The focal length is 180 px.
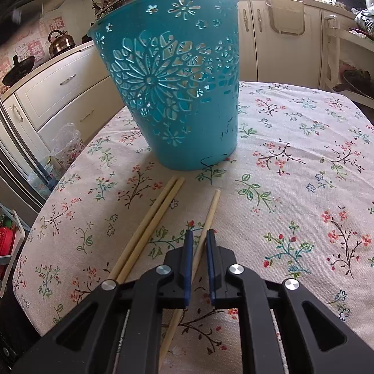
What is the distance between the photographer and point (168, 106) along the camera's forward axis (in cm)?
12.1

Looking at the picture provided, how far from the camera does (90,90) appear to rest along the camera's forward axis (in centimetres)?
103.7

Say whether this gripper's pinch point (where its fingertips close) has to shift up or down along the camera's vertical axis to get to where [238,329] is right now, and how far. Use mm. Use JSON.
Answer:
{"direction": "down", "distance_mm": 47}

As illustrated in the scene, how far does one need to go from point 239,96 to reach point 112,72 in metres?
0.227

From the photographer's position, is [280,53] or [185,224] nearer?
[185,224]

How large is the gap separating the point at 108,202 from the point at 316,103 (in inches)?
13.82

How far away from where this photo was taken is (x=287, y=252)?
0.339 feet

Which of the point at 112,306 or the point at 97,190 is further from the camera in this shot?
the point at 97,190

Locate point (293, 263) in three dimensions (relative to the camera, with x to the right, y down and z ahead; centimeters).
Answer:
(7.2, 5.2, 9.7)

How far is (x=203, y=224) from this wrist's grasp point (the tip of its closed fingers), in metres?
0.015

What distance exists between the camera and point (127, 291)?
0.231ft

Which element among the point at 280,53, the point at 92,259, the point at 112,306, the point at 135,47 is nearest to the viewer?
the point at 112,306

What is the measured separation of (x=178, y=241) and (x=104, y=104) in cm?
144.1

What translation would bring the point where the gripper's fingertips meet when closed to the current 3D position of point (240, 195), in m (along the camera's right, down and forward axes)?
(0.034, -0.033, 0.018)

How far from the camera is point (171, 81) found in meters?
0.104

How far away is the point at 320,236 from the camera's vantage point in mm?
102

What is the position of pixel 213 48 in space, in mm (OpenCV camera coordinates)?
(15, -93, 90)

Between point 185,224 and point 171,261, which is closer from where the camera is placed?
point 171,261

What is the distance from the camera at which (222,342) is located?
7.5 cm

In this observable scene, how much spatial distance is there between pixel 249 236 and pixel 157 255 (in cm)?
7.1

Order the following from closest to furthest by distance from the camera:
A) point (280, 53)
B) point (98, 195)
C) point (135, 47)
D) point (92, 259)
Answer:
1. point (135, 47)
2. point (92, 259)
3. point (98, 195)
4. point (280, 53)

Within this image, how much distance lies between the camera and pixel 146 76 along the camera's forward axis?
10.1cm

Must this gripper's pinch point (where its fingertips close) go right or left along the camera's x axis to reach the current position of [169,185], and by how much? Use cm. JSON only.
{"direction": "left", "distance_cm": 2.9}

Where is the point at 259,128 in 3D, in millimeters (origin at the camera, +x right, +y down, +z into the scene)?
(90, -74, 200)

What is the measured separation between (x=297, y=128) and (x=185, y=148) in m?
0.153

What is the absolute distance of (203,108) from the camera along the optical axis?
0.125 m

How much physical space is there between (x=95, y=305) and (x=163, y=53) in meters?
0.137
